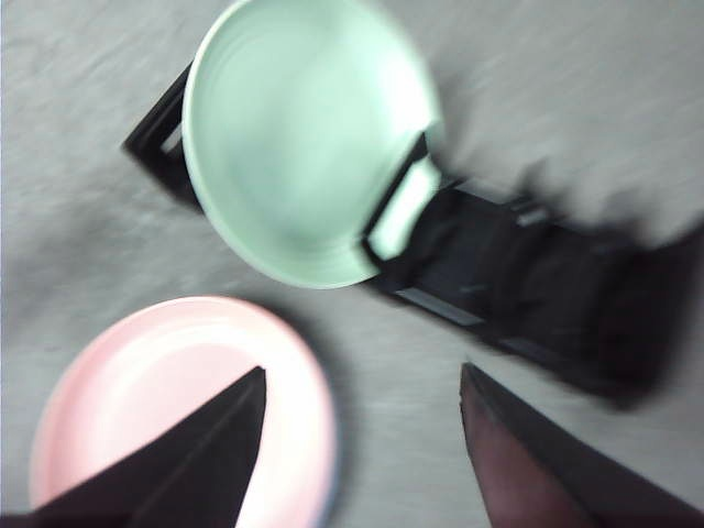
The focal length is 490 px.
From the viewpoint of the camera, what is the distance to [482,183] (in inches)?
16.01

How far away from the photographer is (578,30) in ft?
1.512

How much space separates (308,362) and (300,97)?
185mm

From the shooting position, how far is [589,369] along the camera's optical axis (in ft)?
1.012

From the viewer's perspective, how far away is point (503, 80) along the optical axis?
0.450m

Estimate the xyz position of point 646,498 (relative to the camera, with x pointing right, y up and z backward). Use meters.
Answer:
(0.039, -0.032, -0.068)

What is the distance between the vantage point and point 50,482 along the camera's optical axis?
1.107 feet

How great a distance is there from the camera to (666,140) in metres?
0.393

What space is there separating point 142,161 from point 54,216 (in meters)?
0.146

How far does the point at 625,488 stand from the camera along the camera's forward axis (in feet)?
0.230

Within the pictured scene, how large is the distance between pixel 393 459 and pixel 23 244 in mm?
394

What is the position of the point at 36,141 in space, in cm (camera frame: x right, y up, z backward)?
(-34.2, 12.8, -52.5)

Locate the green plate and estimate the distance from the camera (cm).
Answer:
(298, 132), 34.8 cm

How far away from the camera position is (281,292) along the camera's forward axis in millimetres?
399

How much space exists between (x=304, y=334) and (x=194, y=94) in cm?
18.7

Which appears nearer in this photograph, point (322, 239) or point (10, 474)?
point (322, 239)

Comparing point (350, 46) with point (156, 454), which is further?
point (350, 46)

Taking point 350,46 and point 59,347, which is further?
point 59,347
